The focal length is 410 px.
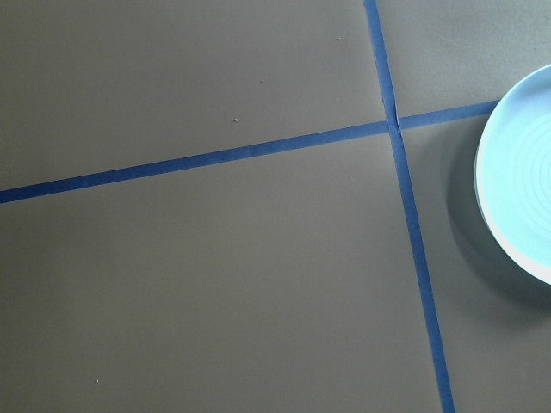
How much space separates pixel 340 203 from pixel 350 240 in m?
0.032

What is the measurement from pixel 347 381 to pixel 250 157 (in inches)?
7.96

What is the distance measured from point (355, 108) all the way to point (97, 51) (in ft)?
0.728

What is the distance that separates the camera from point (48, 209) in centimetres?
33.7

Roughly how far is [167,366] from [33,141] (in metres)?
0.218

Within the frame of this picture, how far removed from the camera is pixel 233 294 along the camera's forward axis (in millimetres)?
336

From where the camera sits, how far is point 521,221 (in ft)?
1.104

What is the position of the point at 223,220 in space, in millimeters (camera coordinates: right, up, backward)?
(-43, -6, -338)

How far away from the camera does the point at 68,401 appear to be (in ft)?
1.092

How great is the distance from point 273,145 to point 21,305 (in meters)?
0.247

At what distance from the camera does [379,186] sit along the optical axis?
33.9 cm

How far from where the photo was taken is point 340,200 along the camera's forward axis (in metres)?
0.339

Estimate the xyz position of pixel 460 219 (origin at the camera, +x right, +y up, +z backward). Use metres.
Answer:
(0.155, -0.005, -0.339)

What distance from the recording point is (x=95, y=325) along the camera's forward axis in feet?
1.098

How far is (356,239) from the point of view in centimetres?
33.8

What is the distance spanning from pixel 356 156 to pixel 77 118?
0.775 ft

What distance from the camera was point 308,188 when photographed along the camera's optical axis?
339 mm

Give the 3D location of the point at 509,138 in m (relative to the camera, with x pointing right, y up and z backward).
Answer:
(0.195, 0.063, -0.337)
